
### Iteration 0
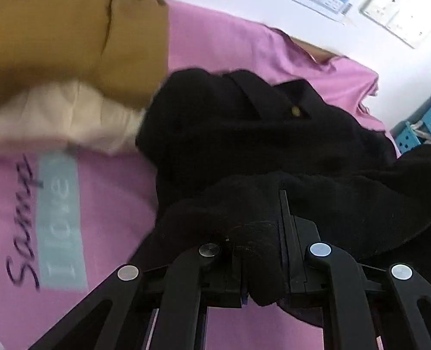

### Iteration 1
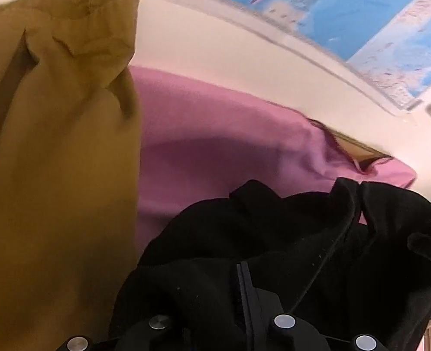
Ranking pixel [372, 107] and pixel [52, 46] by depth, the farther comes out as pixel [372, 107].
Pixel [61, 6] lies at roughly 13.7 centimetres from the camera.
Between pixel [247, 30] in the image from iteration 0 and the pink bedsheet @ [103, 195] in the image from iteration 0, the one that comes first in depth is the pink bedsheet @ [103, 195] in the image from iteration 0.
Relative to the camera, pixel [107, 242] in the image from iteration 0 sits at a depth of 23.9 centimetres.
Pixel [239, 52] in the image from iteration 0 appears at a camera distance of 43.5 centimetres.
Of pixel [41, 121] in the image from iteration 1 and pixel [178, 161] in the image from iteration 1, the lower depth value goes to pixel [41, 121] in the image from iteration 1.
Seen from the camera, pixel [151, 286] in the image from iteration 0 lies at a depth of 7.7 centimetres.
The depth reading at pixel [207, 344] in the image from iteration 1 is 7.1 centimetres.
